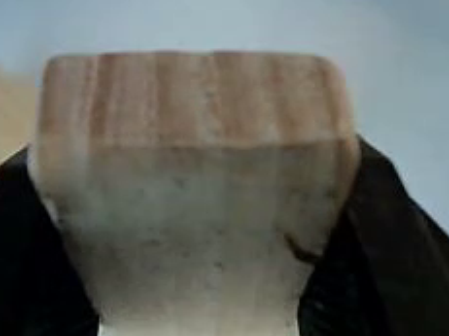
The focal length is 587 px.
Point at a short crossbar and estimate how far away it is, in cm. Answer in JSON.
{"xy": [193, 175], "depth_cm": 6.2}
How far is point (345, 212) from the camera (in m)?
0.07
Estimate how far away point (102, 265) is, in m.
0.07
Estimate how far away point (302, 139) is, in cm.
5.9
